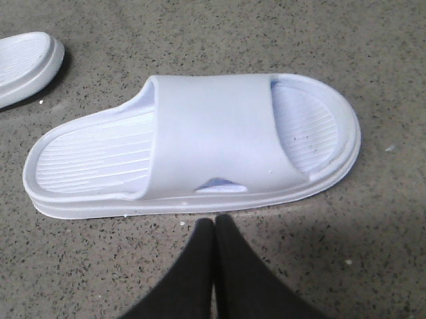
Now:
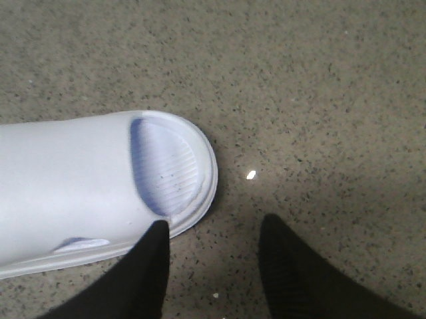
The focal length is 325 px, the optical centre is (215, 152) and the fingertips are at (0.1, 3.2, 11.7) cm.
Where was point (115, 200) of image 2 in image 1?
[260, 148]
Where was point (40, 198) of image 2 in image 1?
[193, 138]
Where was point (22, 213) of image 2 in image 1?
[178, 149]
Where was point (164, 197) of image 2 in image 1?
[298, 157]
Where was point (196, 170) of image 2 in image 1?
[335, 132]
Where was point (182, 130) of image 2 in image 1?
[321, 93]
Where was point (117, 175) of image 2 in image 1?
[260, 127]
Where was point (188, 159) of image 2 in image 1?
[326, 122]
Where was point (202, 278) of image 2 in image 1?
[334, 243]
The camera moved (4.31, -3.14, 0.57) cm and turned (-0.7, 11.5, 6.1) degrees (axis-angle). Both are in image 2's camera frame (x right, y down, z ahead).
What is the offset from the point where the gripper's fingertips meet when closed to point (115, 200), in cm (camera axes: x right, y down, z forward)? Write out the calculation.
In image 1: (260, 148)
Lens distortion: small
Corrected for the turn = (260, 148) rotated by (0.7, -11.5, -6.1) degrees = (194, 143)
Shift in x = 194 - 115 = 79 px
Pixels from centre = 194 - 215 = -21 px
Depth = (focal length · move right - pixels from centre · move ahead) / shift = (325 · 4.31 - (-21) · 0.57) / 79 = (1400.75 - (-11.97)) / 79 = 1412.72 / 79 = 17.9 cm
Right of the camera = (x - centre x) · depth / focal length = (115 - 215) · 17.9 / 325 = -5.5 cm
Down from the camera = (y - centre y) · depth / focal length = (200 - 152) · 17.9 / 325 = 2.6 cm
Offset = (right, down, depth) - fingertips = (-5.5, 2.6, 17.9) - (0.1, 3.2, 11.7) = (-5.6, -0.6, 6.2) cm
Between the fingers? no
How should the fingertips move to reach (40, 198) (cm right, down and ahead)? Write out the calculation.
In image 1: (193, 138)
Lens distortion: small
Corrected for the turn = (193, 138) rotated by (0.7, -11.5, -6.1) degrees = (124, 140)
Shift in x = 124 - 40 = 84 px
Pixels from centre = 124 - 215 = -91 px
Depth = (focal length · move right - pixels from centre · move ahead) / shift = (325 · 4.31 - (-91) · 0.57) / 84 = (1400.75 - (-51.87)) / 84 = 1452.62 / 84 = 17.3 cm
Right of the camera = (x - centre x) · depth / focal length = (40 - 215) · 17.3 / 325 = -9.3 cm
Down from the camera = (y - centre y) · depth / focal length = (198 - 152) · 17.3 / 325 = 2.4 cm
Offset = (right, down, depth) - fingertips = (-9.3, 2.4, 17.3) - (0.1, 3.2, 11.7) = (-9.4, -0.8, 5.6) cm
Between the fingers? no
